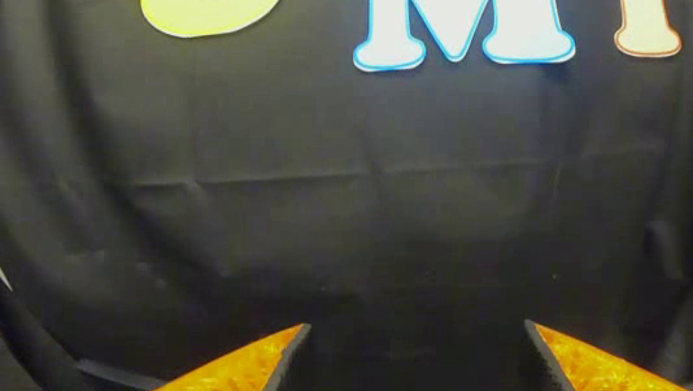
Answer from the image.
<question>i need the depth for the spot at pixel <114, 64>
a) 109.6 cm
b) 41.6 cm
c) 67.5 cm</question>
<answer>c</answer>
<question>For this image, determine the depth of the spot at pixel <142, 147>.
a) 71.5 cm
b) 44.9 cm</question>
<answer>a</answer>
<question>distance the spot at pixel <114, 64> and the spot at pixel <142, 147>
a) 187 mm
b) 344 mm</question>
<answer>a</answer>
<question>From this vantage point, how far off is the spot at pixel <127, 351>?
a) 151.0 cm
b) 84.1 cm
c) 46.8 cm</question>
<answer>b</answer>
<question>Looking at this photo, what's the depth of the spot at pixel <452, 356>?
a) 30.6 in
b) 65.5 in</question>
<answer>a</answer>
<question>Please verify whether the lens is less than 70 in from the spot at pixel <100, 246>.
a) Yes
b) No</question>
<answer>a</answer>
